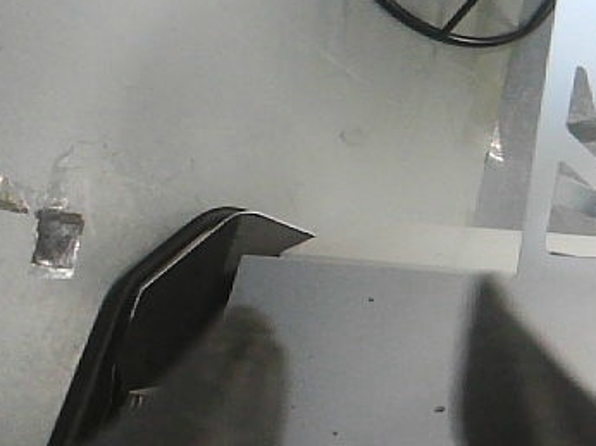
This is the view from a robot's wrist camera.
- Tell me the depth offset from the spot at pixel (243,326) to the spot at pixel (484,200). In mm, please. A rough figure will do. Answer in JSON.
- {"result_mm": 1185}
- Tell me the depth offset from the spot at pixel (409,443) to the spot at pixel (221,80). In mm, please. A rough figure will do. Answer in JSON.
- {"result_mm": 546}
- Tell me the depth offset from the spot at pixel (119,427) to the spot at pixel (229,124). In mm, please. A rough figure will do. Answer in JSON.
- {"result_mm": 1053}
- How far into the scene is the spot at pixel (140,124), counting from the camera in mm? A rough figure will do. Answer in JSON.
- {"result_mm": 1088}
